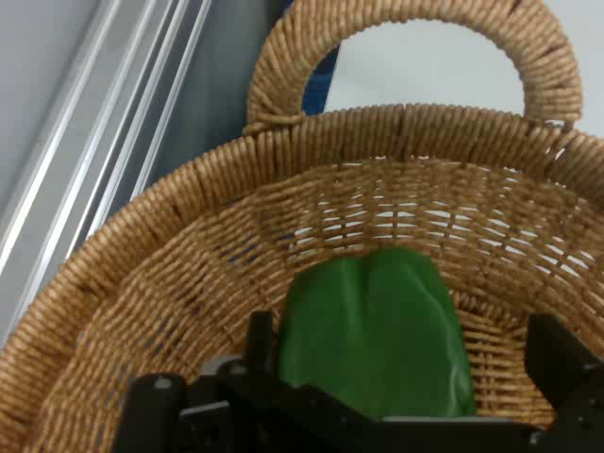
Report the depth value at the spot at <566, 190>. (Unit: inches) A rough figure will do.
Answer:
8
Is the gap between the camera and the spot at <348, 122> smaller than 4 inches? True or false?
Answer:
false
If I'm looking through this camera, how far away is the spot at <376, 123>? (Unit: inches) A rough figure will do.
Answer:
8
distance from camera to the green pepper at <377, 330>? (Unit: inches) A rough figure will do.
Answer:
7
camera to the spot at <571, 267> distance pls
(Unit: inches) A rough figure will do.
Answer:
8
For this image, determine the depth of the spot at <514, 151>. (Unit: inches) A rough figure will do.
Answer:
8
